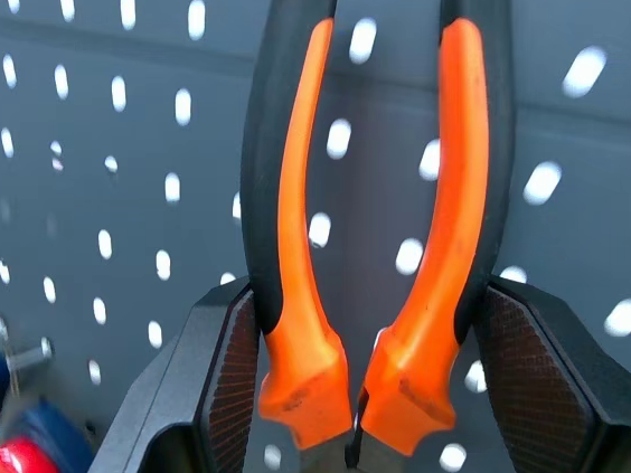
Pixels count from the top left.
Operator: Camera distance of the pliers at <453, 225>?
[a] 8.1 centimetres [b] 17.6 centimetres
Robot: [a]
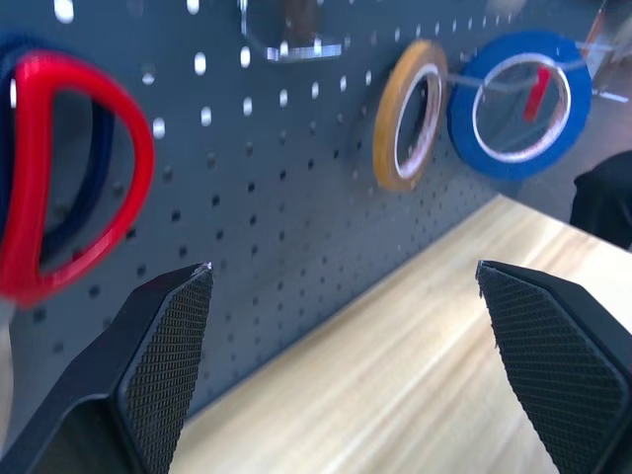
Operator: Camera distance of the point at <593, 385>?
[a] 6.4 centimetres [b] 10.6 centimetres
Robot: [a]
